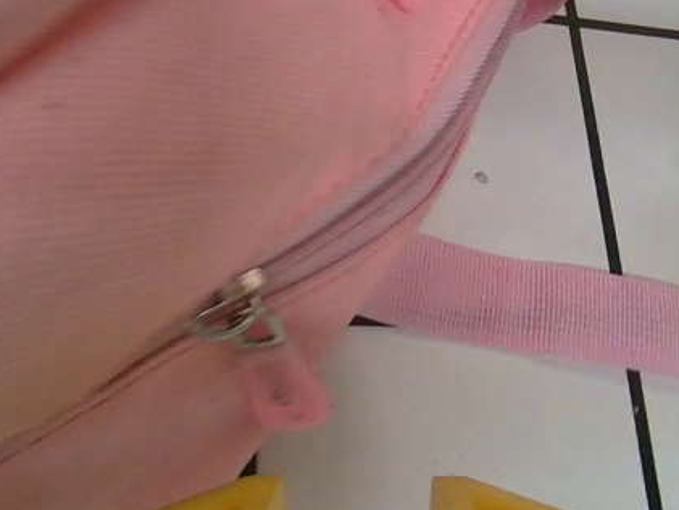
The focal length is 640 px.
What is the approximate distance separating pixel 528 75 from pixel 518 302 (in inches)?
2.89

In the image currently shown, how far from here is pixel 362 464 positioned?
14.6 centimetres

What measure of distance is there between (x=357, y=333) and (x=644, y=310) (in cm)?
8.1

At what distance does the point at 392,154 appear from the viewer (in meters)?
0.10

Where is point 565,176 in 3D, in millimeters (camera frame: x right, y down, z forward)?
(65, -23, 184)

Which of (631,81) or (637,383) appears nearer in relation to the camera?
(637,383)

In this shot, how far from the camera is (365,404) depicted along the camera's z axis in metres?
0.15

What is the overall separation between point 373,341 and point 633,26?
14.1 centimetres

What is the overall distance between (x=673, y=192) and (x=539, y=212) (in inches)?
1.79

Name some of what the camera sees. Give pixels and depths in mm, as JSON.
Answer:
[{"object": "flat pink strap", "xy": [579, 321], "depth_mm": 168}]

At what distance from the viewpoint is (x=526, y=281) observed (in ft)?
0.56

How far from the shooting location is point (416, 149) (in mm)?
106

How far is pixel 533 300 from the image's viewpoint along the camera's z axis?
6.59 inches

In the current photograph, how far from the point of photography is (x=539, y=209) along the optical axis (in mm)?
178

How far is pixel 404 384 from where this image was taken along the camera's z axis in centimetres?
15.4

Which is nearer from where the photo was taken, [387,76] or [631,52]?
[387,76]

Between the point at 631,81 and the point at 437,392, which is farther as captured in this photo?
the point at 631,81

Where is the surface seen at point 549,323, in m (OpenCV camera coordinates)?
(0.055, 0.018, 0.166)
